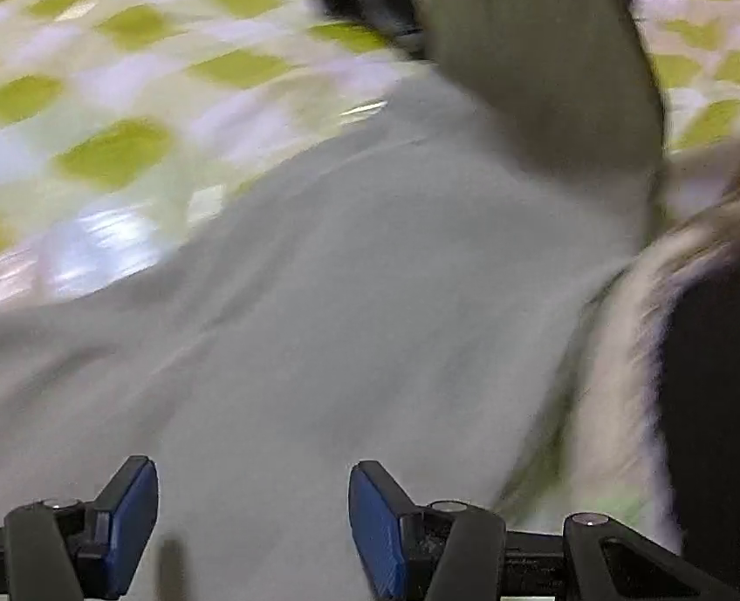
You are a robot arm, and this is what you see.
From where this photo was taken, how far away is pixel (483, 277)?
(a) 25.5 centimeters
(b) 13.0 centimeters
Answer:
a
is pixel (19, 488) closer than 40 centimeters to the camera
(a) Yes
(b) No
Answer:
a
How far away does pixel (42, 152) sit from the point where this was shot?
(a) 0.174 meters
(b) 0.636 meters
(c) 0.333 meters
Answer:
c
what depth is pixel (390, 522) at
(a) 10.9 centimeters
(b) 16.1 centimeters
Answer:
a
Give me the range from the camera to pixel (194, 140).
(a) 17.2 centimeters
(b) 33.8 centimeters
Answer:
b
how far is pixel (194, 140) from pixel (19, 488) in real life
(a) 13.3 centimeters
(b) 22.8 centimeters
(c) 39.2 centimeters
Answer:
b
